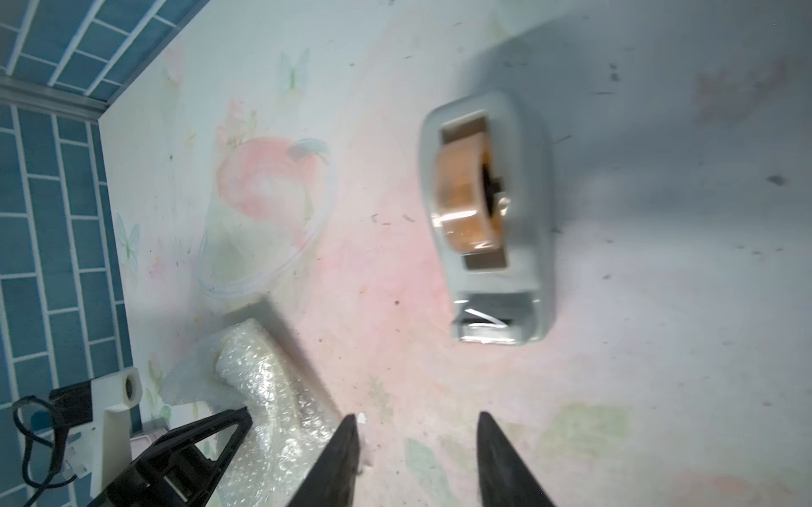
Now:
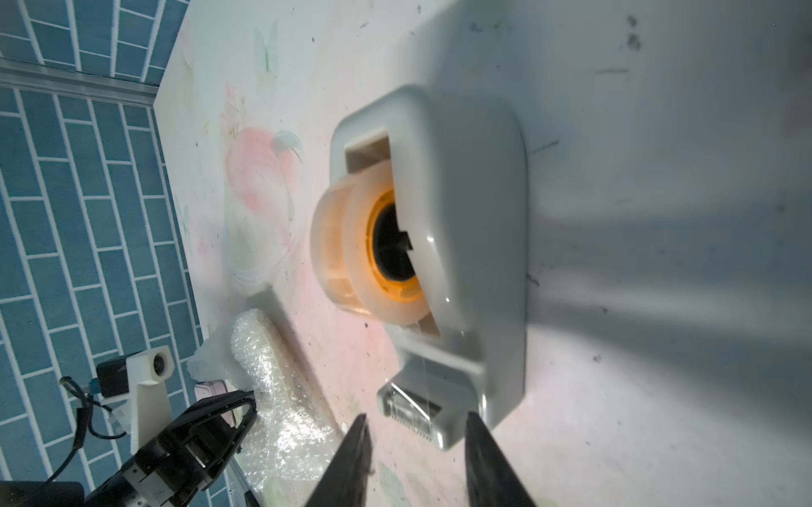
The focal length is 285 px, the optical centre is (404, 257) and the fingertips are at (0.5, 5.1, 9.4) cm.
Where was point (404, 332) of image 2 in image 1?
[469, 275]
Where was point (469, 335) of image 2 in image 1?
[532, 258]
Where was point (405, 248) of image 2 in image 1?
[495, 195]
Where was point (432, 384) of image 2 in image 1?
[496, 311]
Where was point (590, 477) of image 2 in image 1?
[608, 369]
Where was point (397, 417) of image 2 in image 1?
[473, 338]
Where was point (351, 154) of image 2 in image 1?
[443, 132]
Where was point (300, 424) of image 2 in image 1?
[309, 428]
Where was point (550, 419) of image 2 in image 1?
[575, 332]
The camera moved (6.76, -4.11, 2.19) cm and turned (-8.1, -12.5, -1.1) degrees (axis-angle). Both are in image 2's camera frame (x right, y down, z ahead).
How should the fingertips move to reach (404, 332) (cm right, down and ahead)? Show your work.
In image 1: (469, 275)
Lens distortion: small
With the camera's turn undone = (469, 275) rotated by (8.1, 12.5, 1.1) degrees = (539, 236)
Shift in x = 539 − 404 = 135 px
Pixels from centre = 539 − 404 = 135 px
Depth = (focal length × move right − pixels from centre × move ahead) / shift = (285 × 6.76 − 135 × 2.19) / 135 = (1926.6 − 295.65) / 135 = 1630.95 / 135 = 12.1 cm
Right of the camera ≈ 0.0 cm
Down from the camera ≈ 3.0 cm
From the fingertips = (right, down, depth) − fingertips = (0.0, 3.0, 12.1) − (0.5, 5.1, 9.4) = (-0.5, -2.1, 2.7) cm
Between the fingers? no
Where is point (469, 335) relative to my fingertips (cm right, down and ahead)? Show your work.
In image 1: (532, 258)
Lens distortion: small
With the camera's turn undone = (532, 258) rotated by (8.1, 12.5, 1.1) degrees = (619, 218)
Shift in x = 619 − 469 = 150 px
Pixels from centre = 619 − 404 = 215 px
Depth = (focal length × move right − pixels from centre × move ahead) / shift = (285 × 6.76 − 215 × 2.19) / 150 = (1926.6 − 470.85) / 150 = 1455.75 / 150 = 9.7 cm
Right of the camera ≈ 2.2 cm
Down from the camera ≈ 2.5 cm
From the fingertips = (right, down, depth) − fingertips = (2.2, 2.5, 9.7) − (0.5, 5.1, 9.4) = (1.7, -2.6, 0.3) cm
Between the fingers? no
